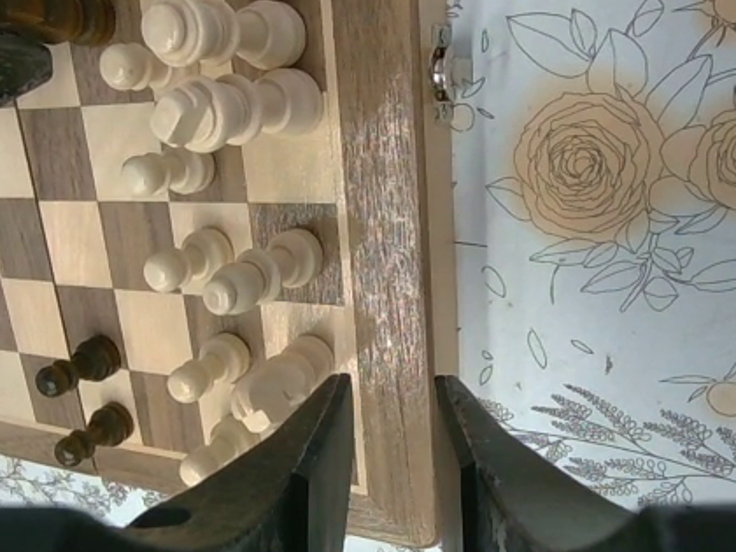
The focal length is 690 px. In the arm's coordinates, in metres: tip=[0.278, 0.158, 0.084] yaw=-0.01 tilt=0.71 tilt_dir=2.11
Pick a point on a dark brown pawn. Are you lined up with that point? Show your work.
Dark brown pawn: at (95, 360)
Spot straight below the gripper: (487, 307)
Offset right in the image ~ -0.133 m
Offset up in the image ~ -0.025 m
Image right, in the arm's axes = (cos(yaw), sin(yaw)) = (cos(-0.01), sin(-0.01)) = (1.000, -0.010)
Image up, in the arm's axes = (-sin(yaw), cos(yaw)) = (0.010, 1.000)
Move = offset right * image right + offset up * image up = -0.133 * (1.000, -0.010) + (-0.025) * (0.010, 1.000) = (-0.133, -0.024) m
New position = tip + move = (0.278, 0.158) + (-0.133, -0.024) = (0.145, 0.134) m
Distance to move = sqrt((-0.133)**2 + (-0.024)**2) = 0.135 m
Lined up (within 0.02 m)? 0.135 >= 0.02, so no
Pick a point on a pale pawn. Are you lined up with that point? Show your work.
Pale pawn: at (176, 267)
Spot straight below the gripper: (487, 307)
Offset right in the image ~ -0.077 m
Offset up in the image ~ 0.017 m
Image right, in the arm's axes = (cos(yaw), sin(yaw)) = (cos(-0.01), sin(-0.01)) = (1.000, -0.010)
Image up, in the arm's axes = (-sin(yaw), cos(yaw)) = (0.010, 1.000)
Move = offset right * image right + offset up * image up = -0.077 * (1.000, -0.010) + 0.017 * (0.010, 1.000) = (-0.077, 0.018) m
New position = tip + move = (0.278, 0.158) + (-0.077, 0.018) = (0.201, 0.176) m
Distance to move = sqrt((-0.077)**2 + 0.018**2) = 0.079 m
Lined up (within 0.02 m)? 0.079 >= 0.02, so no
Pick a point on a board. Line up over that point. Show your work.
Board: at (32, 267)
Spot straight below the gripper: (487, 307)
Offset right in the image ~ -0.165 m
Offset up in the image ~ 0.004 m
Image right, in the arm's axes = (cos(yaw), sin(yaw)) = (cos(-0.01), sin(-0.01)) = (1.000, -0.010)
Image up, in the arm's axes = (-sin(yaw), cos(yaw)) = (0.010, 1.000)
Move = offset right * image right + offset up * image up = -0.165 * (1.000, -0.010) + 0.004 * (0.010, 1.000) = (-0.165, 0.006) m
New position = tip + move = (0.278, 0.158) + (-0.165, 0.006) = (0.113, 0.164) m
Distance to move = sqrt((-0.165)**2 + 0.006**2) = 0.165 m
Lined up to begin with (within 0.02 m)? 0.165 >= 0.02, so no
